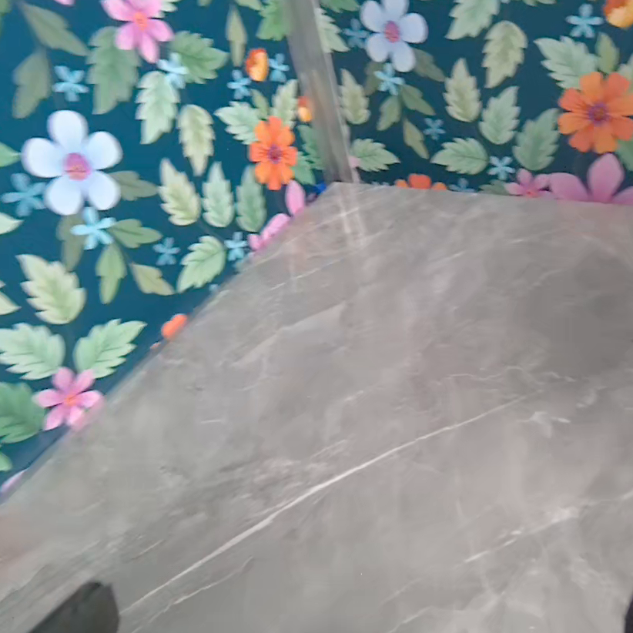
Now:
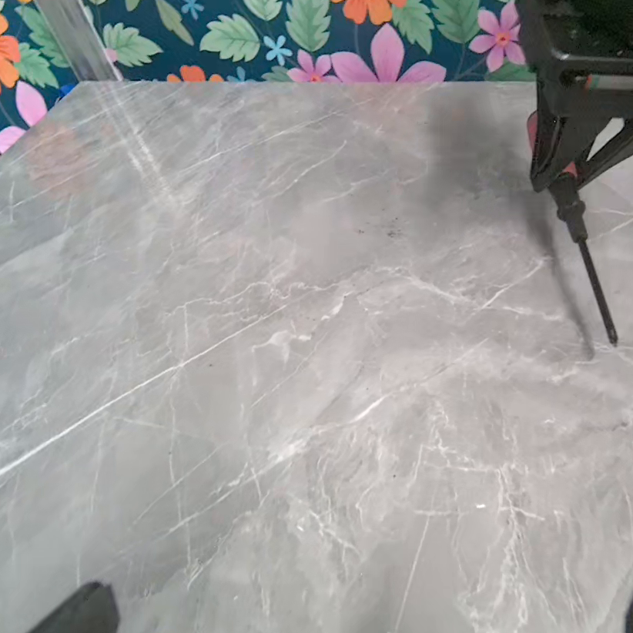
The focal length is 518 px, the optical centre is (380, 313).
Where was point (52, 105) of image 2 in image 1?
[311, 198]
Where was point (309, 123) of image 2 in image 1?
[539, 234]
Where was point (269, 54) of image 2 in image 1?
[493, 170]
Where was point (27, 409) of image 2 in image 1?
[331, 441]
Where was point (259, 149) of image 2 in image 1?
[496, 252]
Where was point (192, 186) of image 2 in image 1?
[443, 278]
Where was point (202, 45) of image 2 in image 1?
[434, 159]
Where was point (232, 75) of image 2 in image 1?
[455, 184]
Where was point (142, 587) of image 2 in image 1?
[449, 601]
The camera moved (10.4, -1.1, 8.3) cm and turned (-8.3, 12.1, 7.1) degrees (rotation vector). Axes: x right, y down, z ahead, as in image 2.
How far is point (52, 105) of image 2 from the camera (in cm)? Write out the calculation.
Same point in image 1: (311, 198)
Lens distortion: small, but non-square pixels can throw off triangulation
Depth ≈ 61.3 cm
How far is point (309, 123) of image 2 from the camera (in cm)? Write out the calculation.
Same point in image 1: (539, 234)
Lens distortion: small, but non-square pixels can throw off triangulation
Depth ≈ 48.5 cm
